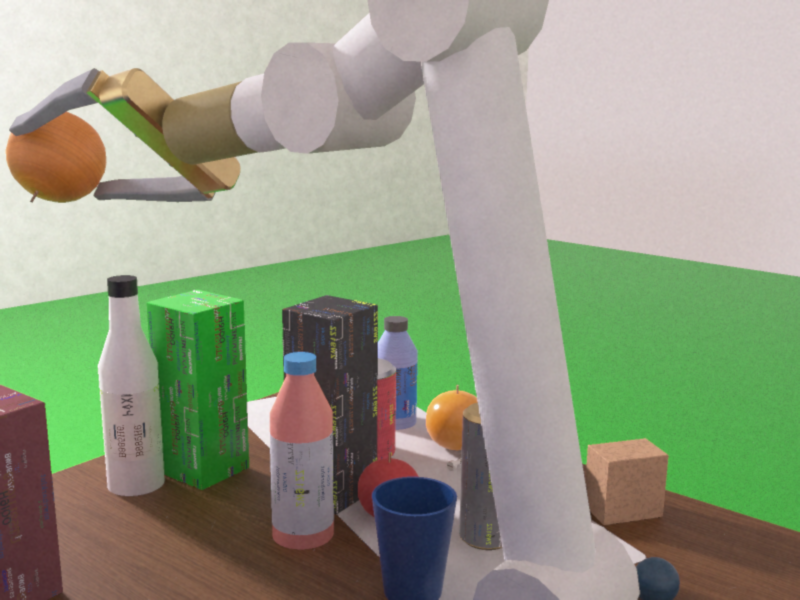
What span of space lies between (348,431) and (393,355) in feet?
0.70

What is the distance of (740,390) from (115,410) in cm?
275.3

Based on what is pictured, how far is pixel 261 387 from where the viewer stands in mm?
3200

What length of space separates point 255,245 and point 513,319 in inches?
184.71

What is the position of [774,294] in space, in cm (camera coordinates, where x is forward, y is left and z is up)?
(459.1, -190.8, 2.8)

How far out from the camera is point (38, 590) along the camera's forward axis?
0.76 m

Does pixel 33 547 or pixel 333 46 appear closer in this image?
pixel 333 46

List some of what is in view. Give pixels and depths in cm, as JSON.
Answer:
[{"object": "bottle", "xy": [129, 397], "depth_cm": 93.2}]

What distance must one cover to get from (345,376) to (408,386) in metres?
0.24

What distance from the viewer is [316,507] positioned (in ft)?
2.80

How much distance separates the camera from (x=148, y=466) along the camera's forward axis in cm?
96.1

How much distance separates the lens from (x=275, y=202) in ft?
16.69

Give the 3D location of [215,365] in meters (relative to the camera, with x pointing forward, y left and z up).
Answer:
(0.959, 0.196, -0.070)

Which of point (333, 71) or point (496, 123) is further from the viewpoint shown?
point (333, 71)

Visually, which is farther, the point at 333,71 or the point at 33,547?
the point at 33,547

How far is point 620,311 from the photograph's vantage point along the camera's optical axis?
13.914 feet

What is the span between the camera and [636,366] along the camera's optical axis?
3.47 m

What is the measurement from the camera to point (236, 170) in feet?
2.20
